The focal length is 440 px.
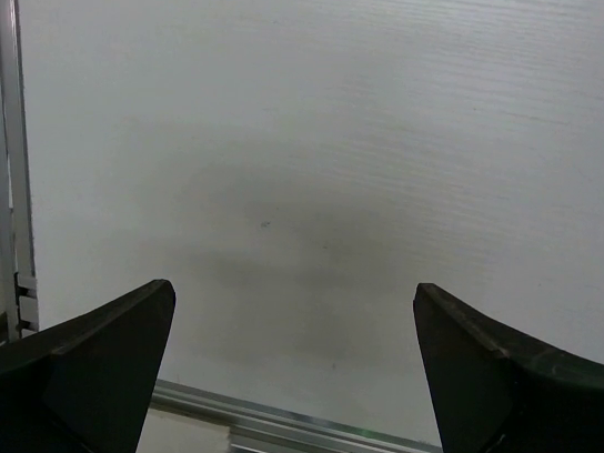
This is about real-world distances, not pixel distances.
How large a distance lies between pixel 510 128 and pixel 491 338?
6.53 inches

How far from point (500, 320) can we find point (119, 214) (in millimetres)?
246

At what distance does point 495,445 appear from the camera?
0.273 ft

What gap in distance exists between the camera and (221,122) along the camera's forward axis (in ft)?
0.819

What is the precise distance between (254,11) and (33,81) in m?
0.141

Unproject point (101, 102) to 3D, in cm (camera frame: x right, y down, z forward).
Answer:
(-11.8, -7.3, 25.8)

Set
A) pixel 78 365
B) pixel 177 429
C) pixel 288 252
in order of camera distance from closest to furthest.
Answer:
1. pixel 78 365
2. pixel 288 252
3. pixel 177 429

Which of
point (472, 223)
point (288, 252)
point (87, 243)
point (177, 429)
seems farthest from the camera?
point (177, 429)

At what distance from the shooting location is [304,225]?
10.25 inches

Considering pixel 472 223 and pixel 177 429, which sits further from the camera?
pixel 177 429

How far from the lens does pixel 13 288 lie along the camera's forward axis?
0.329 meters

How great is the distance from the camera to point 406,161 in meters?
0.238

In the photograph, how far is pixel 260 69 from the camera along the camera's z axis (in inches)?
9.32

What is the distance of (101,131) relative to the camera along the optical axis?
0.264 m

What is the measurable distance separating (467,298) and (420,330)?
130 millimetres

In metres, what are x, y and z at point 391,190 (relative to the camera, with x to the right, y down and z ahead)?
(0.050, -0.020, 0.245)

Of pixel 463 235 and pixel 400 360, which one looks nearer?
pixel 463 235

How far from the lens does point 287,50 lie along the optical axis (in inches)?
9.10

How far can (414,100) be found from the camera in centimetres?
22.8

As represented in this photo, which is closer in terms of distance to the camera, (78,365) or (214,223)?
(78,365)

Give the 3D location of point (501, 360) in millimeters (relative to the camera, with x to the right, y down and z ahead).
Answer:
(38, 25, 81)

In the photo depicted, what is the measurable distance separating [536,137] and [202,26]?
184 mm

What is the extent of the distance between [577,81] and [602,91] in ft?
0.042
